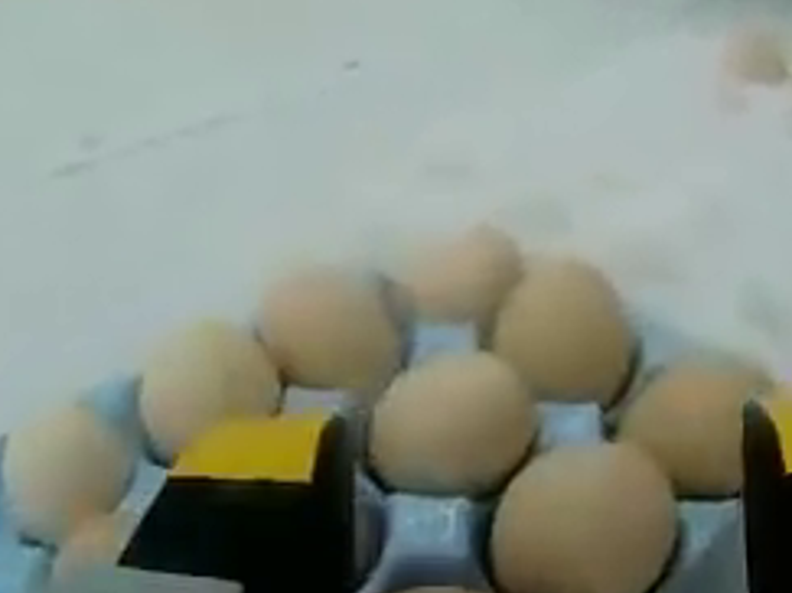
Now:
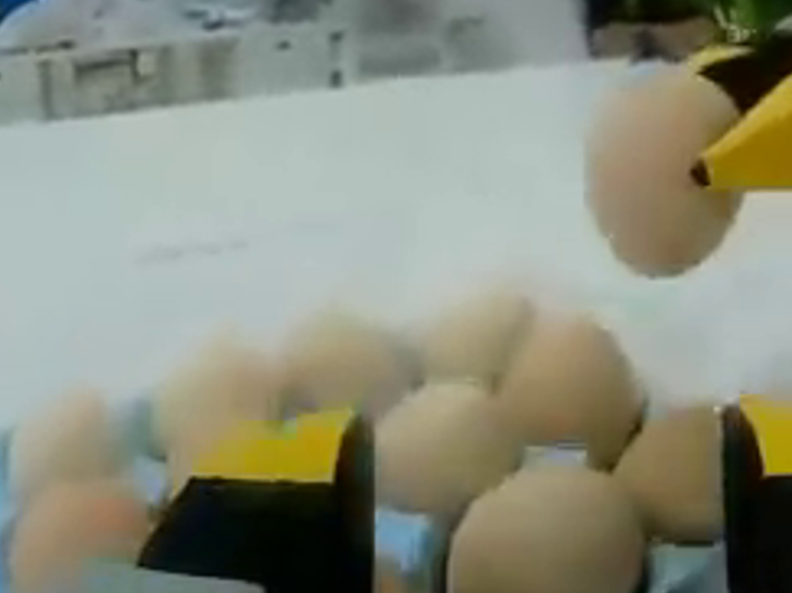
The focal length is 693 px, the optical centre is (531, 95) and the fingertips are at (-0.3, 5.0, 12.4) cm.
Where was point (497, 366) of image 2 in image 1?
[487, 310]
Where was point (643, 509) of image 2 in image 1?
[669, 473]
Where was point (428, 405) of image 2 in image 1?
[435, 379]
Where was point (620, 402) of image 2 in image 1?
[617, 343]
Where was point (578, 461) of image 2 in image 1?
[591, 419]
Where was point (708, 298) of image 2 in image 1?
[685, 234]
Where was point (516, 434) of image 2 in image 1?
[522, 390]
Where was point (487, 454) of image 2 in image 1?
[502, 423]
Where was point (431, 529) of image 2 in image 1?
[466, 507]
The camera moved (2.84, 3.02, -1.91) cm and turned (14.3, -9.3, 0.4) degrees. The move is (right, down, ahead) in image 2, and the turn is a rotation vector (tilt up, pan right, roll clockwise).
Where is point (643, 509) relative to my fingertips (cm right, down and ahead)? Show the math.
Same point in image 1: (669, 473)
Lens distortion: large, but it has little effect on this depth
Corrected for the turn = (669, 473) rotated by (-14.3, 9.3, -0.4) degrees = (838, 769)
Disparity in y = 769 - 509 = 260 px
Pixels from centre = 769 - 95 = 674 px
Depth = (focal length * move down - pixels from centre * move ahead) / disparity = (693 * 3.02 - 674 * (-1.91)) / 260 = (2092.86 - (-1287.34)) / 260 = 3380.2 / 260 = 13.0 cm
Right of the camera: about 2.4 cm
Down from the camera: about 9.0 cm
From the fingertips = (right, down, depth) - fingertips = (2.4, 9.0, 13.0) - (-0.3, 5.0, 12.4) = (2.7, 4.0, 0.6) cm
Is that point where the fingertips would close? no
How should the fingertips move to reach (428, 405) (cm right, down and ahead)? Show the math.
Same point in image 1: (435, 379)
Lens distortion: large, but it has little effect on this depth
Corrected for the turn = (435, 379) rotated by (-14.3, 9.3, -0.4) degrees = (546, 606)
Disparity in y = 606 - 405 = 201 px
Pixels from centre = 606 - 95 = 511 px
Depth = (focal length * move down - pixels from centre * move ahead) / disparity = (693 * 3.02 - 511 * (-1.91)) / 201 = (2092.86 - (-976.01)) / 201 = 3068.87 / 201 = 15.3 cm
Right of the camera: about -2.5 cm
Down from the camera: about 7.4 cm
From the fingertips = (right, down, depth) - fingertips = (-2.5, 7.4, 15.3) - (-0.3, 5.0, 12.4) = (-2.2, 2.4, 2.9) cm
Is that point where the fingertips would close? no
